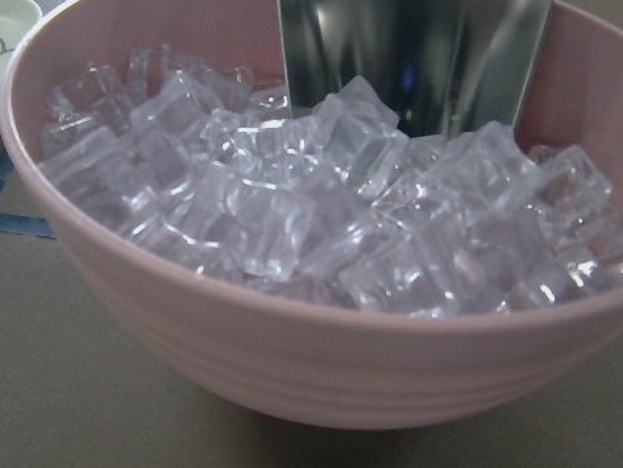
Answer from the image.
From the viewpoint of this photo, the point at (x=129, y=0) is 20.6 centimetres away.
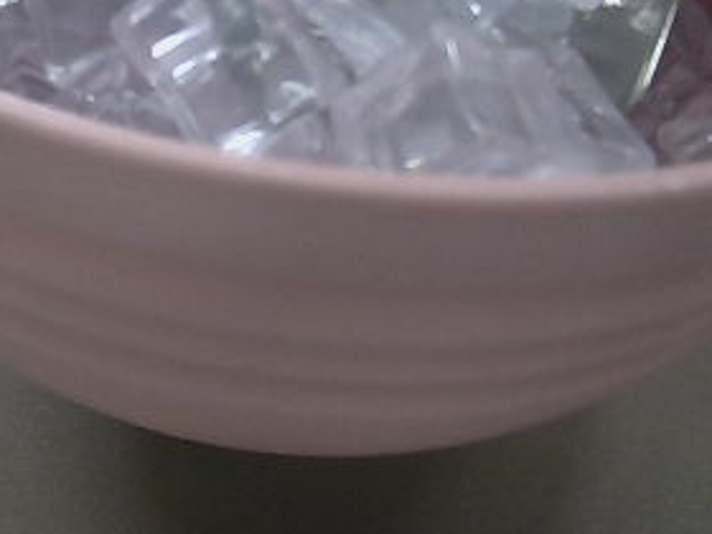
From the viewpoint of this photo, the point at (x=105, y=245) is 12.3 centimetres away.
